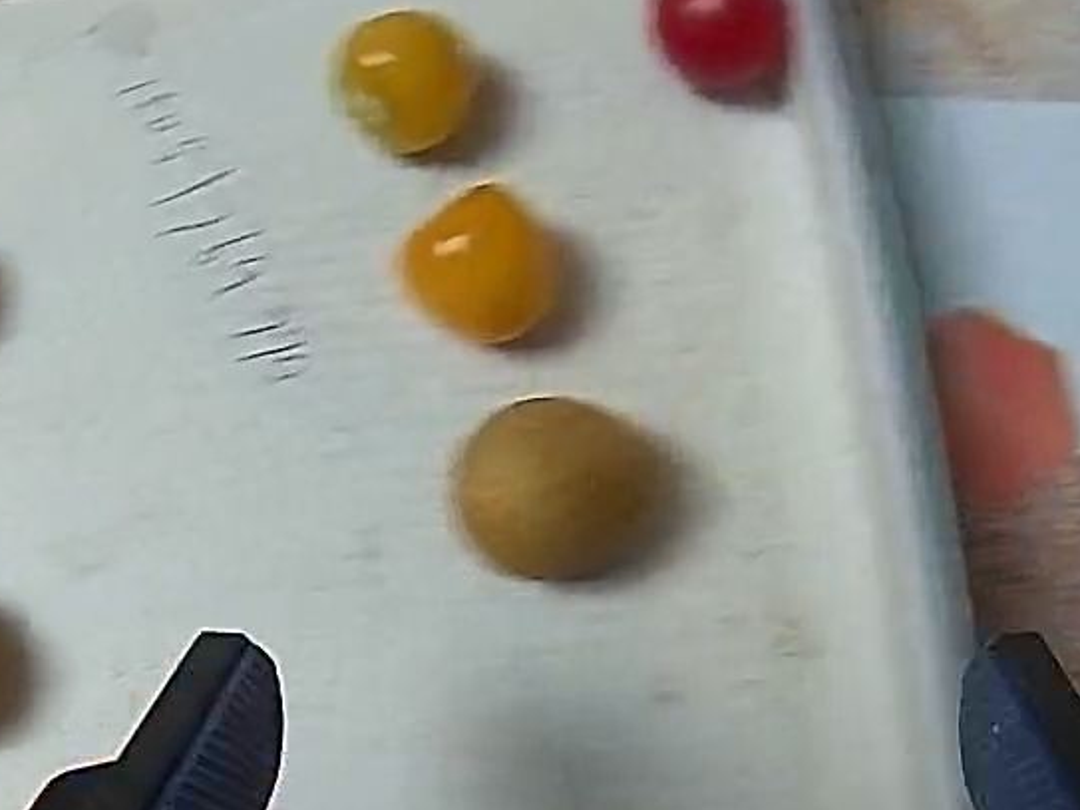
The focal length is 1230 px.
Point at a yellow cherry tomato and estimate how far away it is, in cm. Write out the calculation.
Pixel: (402, 70)
Edge pixels: (355, 26), (459, 131)
Size in pixels = √((459 − 355)² + (131 − 26)²) = 148 px
Actual size ≈ 2.3 cm
Depth = focal length × actual size / size in pixels = 1230 × 2.3 / 148 = 19.1 cm
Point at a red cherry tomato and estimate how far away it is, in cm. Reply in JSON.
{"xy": [722, 26], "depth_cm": 18.8}
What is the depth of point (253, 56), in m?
0.202
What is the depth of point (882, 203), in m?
0.166
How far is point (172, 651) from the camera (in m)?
0.166
